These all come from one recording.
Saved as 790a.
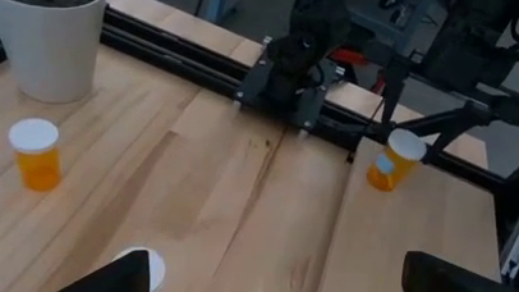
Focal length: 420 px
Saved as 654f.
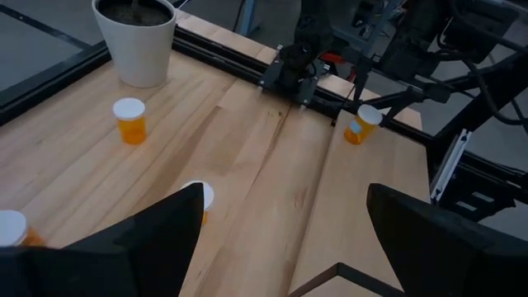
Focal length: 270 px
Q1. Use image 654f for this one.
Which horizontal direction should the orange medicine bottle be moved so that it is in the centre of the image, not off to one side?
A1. Left.

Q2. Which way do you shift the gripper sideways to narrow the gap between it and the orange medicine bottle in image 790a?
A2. Right.

